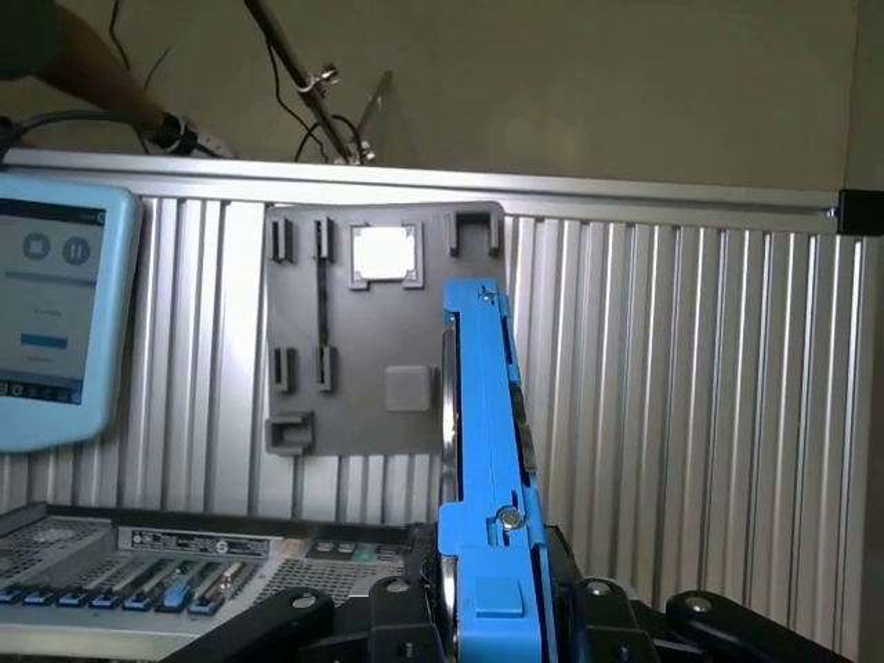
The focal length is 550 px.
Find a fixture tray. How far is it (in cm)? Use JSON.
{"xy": [373, 346], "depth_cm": 47.0}
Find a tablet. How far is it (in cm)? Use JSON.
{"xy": [54, 316], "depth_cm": 44.7}
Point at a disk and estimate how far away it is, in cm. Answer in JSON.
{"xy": [485, 415], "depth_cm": 15.5}
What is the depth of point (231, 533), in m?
0.460
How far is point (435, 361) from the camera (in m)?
0.469
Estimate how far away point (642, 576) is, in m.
0.475
